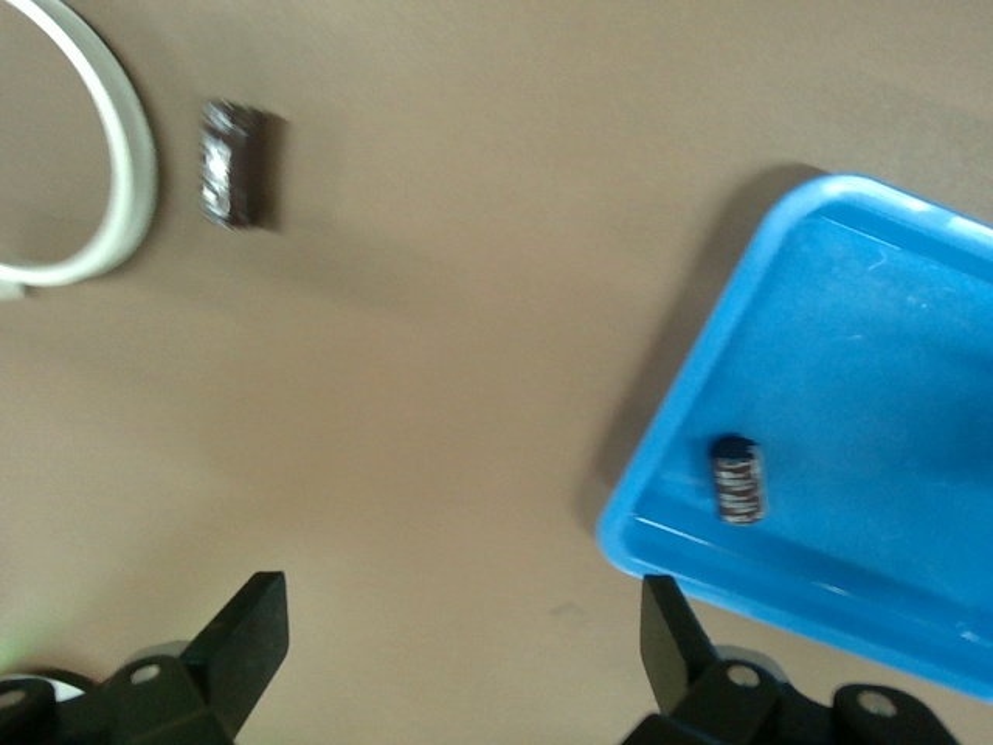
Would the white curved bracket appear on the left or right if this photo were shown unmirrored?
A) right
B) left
B) left
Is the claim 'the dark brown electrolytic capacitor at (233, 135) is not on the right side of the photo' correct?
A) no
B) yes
B) yes
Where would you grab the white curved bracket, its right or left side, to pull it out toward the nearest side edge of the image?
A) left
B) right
A) left
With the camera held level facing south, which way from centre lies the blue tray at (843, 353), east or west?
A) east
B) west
B) west
